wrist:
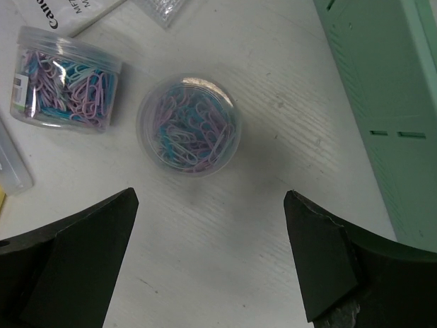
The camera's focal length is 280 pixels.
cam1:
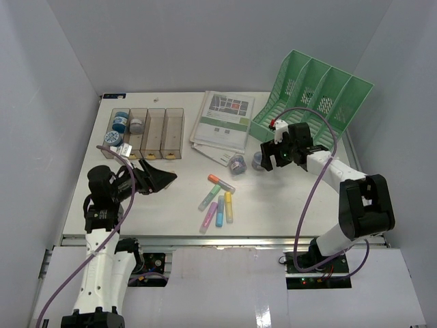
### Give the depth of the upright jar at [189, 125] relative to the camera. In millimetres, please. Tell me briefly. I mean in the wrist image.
Around 165 millimeters.

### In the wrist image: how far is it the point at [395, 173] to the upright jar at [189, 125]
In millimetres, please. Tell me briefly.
About 124 millimeters apart.

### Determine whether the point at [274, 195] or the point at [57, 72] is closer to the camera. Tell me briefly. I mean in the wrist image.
Looks like the point at [57, 72].

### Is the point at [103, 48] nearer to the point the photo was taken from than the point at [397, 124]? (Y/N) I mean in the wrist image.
N

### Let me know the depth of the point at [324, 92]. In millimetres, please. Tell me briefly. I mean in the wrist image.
190 millimeters.

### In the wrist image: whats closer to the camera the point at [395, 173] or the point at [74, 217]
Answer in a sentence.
The point at [74, 217] is nearer.

